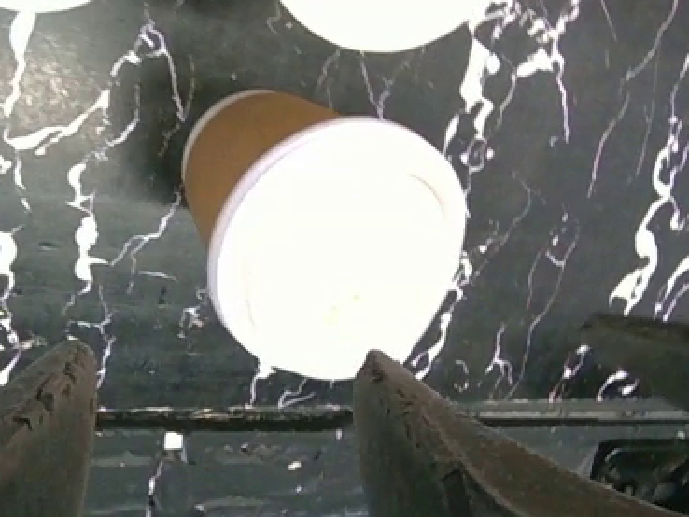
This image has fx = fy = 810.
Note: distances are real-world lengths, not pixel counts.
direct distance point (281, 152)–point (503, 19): 16.6 cm
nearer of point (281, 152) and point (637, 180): point (281, 152)
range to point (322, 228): 25.2 cm
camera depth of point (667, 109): 43.0 cm
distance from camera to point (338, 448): 44.7 cm
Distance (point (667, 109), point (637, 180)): 3.8 cm
